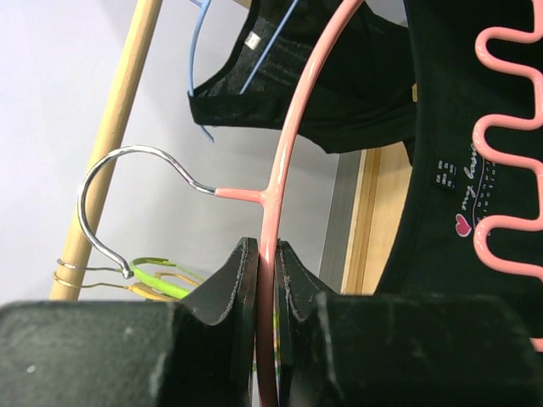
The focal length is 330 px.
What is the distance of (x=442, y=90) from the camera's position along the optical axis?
7.03 inches

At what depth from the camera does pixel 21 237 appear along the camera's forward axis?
0.574 m

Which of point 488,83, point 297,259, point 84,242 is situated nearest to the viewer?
point 297,259

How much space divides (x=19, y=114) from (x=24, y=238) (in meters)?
0.218

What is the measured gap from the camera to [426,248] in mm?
162

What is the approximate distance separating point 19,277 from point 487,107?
704 millimetres

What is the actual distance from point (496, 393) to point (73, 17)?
0.796 metres

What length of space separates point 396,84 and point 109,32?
0.552m

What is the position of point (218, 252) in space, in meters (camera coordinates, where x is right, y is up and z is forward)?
(-0.119, -0.103, 0.735)

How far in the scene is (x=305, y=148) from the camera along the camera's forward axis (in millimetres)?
862

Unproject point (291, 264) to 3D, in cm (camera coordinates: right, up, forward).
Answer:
(0.6, -1.9, 10.8)

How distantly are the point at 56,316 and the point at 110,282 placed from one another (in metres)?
0.677

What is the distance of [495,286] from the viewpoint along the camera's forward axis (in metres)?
0.153

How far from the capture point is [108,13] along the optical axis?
0.643m

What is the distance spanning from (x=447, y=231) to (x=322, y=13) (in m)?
0.426

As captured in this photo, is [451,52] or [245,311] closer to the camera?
[245,311]

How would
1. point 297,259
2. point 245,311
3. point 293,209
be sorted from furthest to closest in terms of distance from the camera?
point 293,209, point 297,259, point 245,311

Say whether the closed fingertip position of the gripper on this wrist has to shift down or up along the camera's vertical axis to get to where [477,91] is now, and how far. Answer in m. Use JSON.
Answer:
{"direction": "up", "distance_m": 0.082}

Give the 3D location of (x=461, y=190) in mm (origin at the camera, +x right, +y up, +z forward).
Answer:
(97, 8, 170)

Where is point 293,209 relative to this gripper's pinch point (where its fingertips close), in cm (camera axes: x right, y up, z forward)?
(5.5, 0.9, 68.7)

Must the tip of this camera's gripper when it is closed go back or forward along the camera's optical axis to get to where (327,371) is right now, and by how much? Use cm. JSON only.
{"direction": "back", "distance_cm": 11.5}

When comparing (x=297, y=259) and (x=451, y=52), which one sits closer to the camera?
(x=297, y=259)

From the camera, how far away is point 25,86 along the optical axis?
1.904 feet

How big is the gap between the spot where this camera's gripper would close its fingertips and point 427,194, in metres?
0.087

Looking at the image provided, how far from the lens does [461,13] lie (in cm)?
18.7

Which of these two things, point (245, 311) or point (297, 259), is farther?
point (297, 259)

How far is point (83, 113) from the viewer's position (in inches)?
24.50
